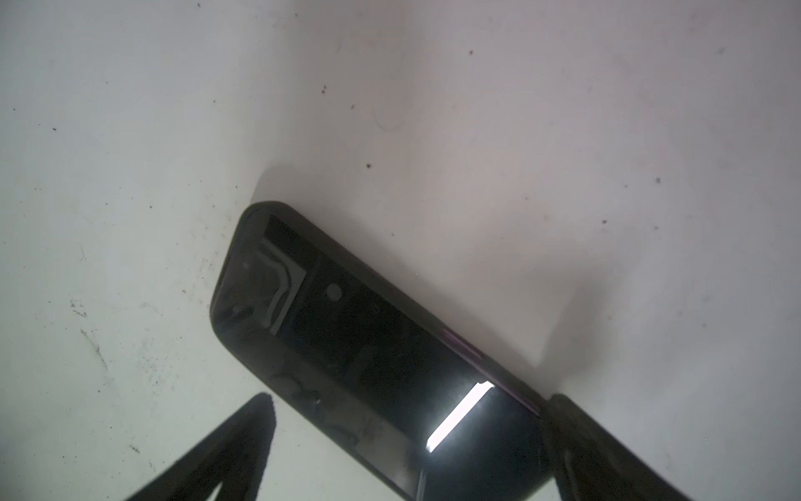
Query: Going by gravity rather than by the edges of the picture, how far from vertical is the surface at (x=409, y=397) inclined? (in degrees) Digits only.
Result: 89
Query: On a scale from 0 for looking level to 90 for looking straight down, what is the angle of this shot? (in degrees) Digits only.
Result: 67
